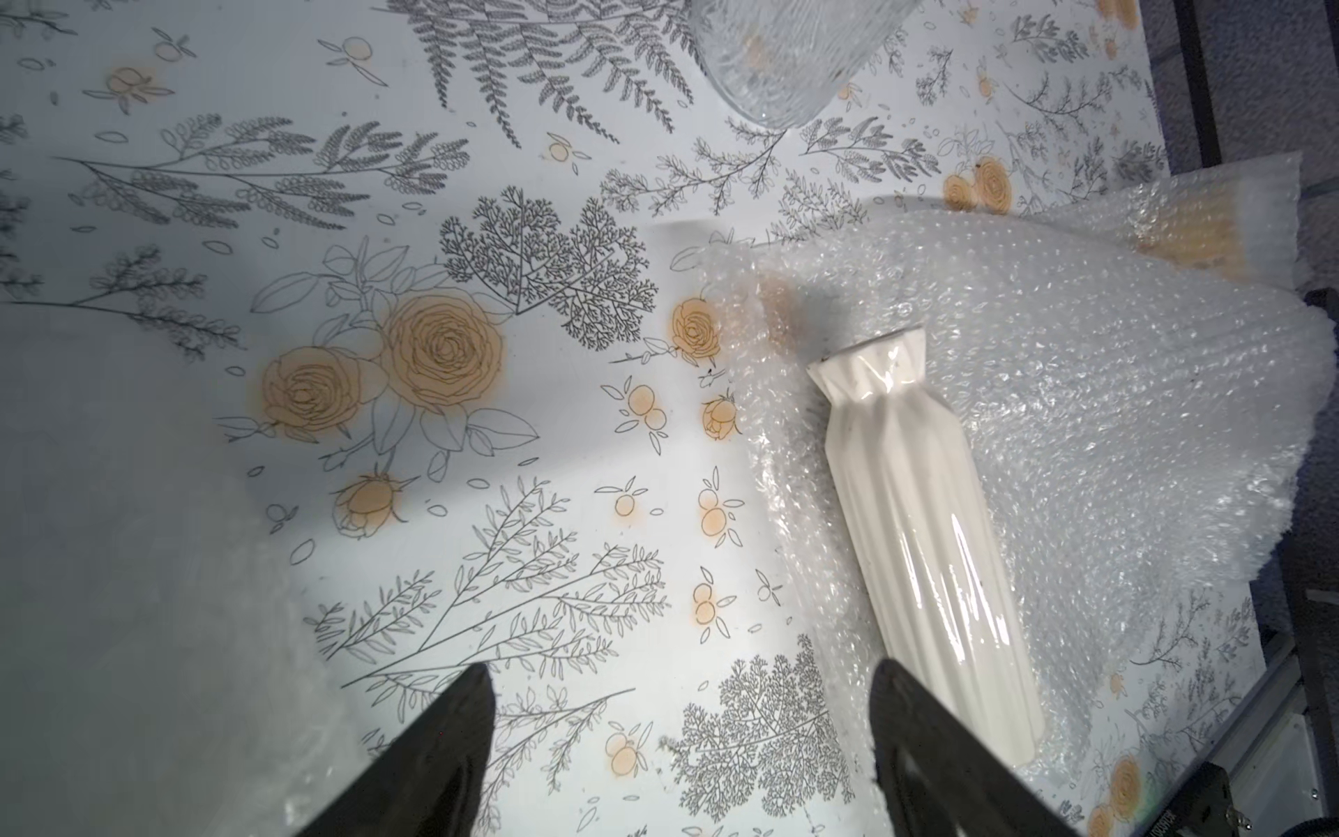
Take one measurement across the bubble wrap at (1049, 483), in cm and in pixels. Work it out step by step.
Real size ≈ 30.9 cm
Opposite edges: (1002, 217), (1089, 704)
Size in pixels = √((1089 − 1002)² + (704 − 217)²) = 495 px
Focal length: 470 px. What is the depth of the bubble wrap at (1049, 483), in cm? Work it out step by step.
Depth = focal length × real size / size in pixels = 470 × 30.9 / 495 = 29.3 cm
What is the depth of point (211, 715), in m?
0.138
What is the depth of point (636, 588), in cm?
19.4
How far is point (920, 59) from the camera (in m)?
0.298
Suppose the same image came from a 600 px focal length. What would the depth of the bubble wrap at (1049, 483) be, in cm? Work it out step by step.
Depth = focal length × real size / size in pixels = 600 × 30.9 / 495 = 37.5 cm
